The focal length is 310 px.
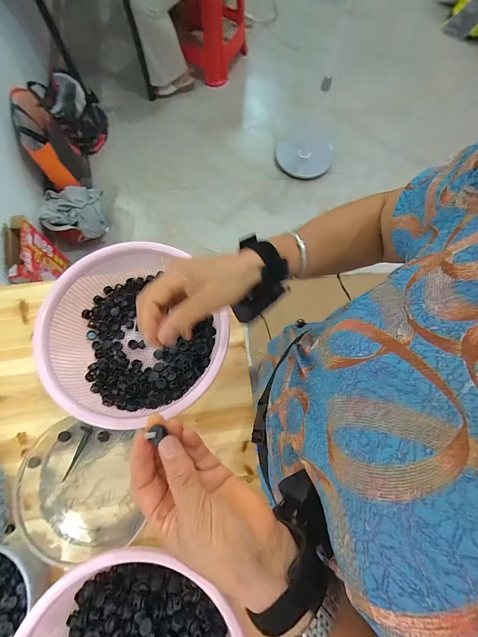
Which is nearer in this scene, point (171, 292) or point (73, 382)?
point (171, 292)

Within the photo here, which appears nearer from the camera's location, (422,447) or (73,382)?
(422,447)

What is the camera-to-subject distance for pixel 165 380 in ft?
1.666

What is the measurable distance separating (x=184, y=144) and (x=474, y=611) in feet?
6.679

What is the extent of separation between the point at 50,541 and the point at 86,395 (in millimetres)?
228

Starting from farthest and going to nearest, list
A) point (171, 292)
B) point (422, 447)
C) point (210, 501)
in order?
1. point (171, 292)
2. point (210, 501)
3. point (422, 447)

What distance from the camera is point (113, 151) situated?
5.248ft

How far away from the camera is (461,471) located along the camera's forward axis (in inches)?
5.85

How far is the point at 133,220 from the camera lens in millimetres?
1550

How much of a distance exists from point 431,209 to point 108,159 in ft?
5.633

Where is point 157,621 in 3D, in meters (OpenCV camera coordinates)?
(-0.106, 0.390, 0.395)

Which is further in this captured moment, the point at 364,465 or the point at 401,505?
the point at 364,465

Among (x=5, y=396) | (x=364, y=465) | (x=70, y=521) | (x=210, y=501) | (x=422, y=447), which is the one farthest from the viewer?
(x=5, y=396)

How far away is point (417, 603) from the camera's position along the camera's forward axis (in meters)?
0.151

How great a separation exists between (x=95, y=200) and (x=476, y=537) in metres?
1.520

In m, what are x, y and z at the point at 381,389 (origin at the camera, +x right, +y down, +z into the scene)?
(0.091, 0.045, 0.195)

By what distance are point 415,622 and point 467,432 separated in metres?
0.098

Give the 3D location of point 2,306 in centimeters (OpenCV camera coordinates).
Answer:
(-43.8, -2.3, 56.5)

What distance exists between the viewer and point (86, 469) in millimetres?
490

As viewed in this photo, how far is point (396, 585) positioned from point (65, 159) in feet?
6.014

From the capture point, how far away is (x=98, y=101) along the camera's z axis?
151.6 centimetres

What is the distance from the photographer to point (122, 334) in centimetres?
54.3

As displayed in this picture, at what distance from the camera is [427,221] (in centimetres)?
25.4
